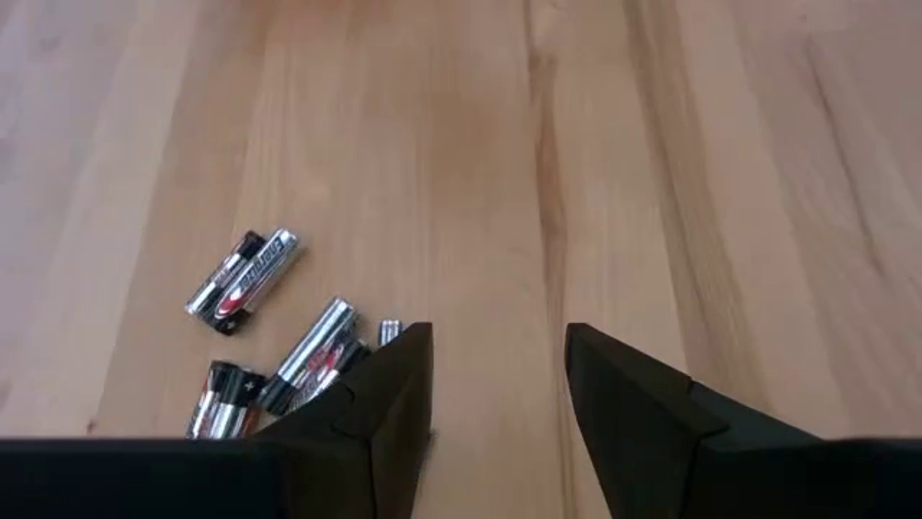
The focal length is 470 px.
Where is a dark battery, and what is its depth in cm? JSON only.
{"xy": [235, 411], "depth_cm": 17.1}
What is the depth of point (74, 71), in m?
0.27
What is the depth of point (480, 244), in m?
0.19
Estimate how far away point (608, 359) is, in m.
0.08
